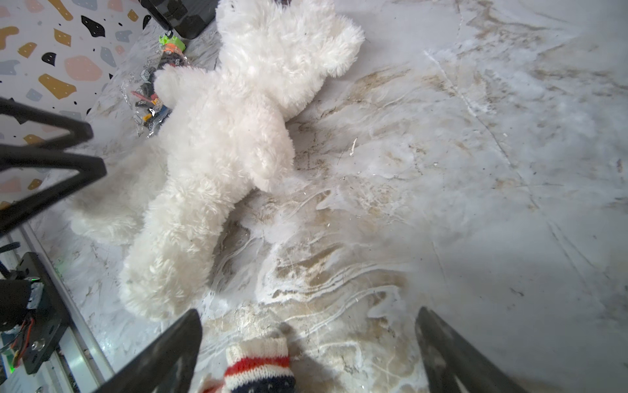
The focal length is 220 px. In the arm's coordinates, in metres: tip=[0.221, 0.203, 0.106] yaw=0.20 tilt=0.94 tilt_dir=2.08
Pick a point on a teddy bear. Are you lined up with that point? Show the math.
Teddy bear: at (160, 205)
Going straight down, the gripper lands at: (353, 309)
Gap right in the image ≈ -0.139 m
Gap up in the image ≈ 0.075 m
Image right, in the arm's axes = (cos(yaw), sin(yaw)) = (cos(0.20), sin(0.20)) = (0.980, 0.199)
Image up, in the arm's axes = (-sin(yaw), cos(yaw)) = (-0.199, 0.980)
Move = gap right × image right + gap up × image up = -0.139 × (0.980, 0.199) + 0.075 × (-0.199, 0.980) = (-0.151, 0.046) m
Target = tip + move = (0.221, 0.203) + (-0.151, 0.046) = (0.070, 0.249) m
Distance to move = √((-0.151)² + 0.046²) = 0.158 m
Lined up (within 0.02 m)? 0.158 ≥ 0.02, so no
